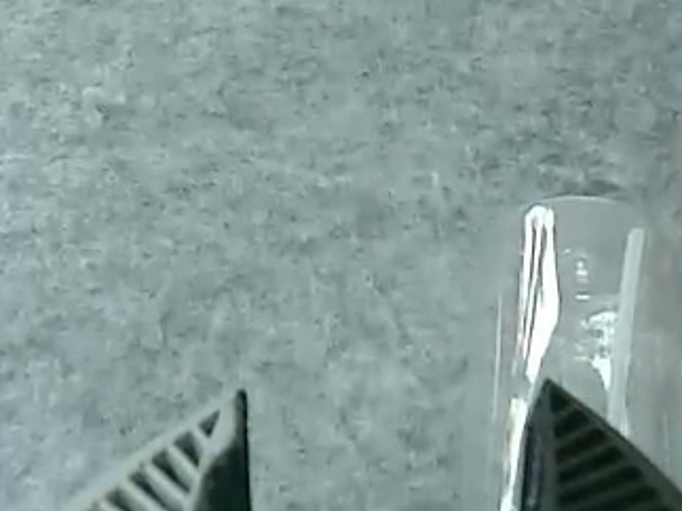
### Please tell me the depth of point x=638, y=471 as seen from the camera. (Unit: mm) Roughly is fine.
109

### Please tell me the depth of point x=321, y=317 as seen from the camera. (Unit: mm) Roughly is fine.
207

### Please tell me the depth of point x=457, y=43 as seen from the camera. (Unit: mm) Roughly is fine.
247

